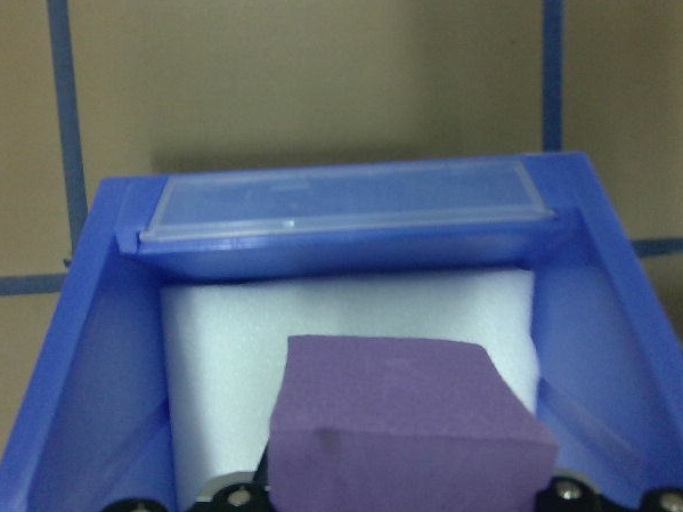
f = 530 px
Of the spot at [381, 107] and the spot at [306, 214], which sits deeper in the scene? The spot at [381, 107]
Of the spot at [318, 216] and the spot at [465, 430], which sits deeper in the scene? The spot at [318, 216]
Checking: how far is the spot at [318, 216] from the spot at [465, 430]? Write numbers in words. Eleven centimetres
Is the spot at [340, 35] less than 17 centimetres from the camera? Nope
what is distance of the spot at [450, 297] to the camera
Write numbers in words. Twenty-four centimetres
Give me the depth of the spot at [243, 22]. Write numbers in words. Twenty-six centimetres
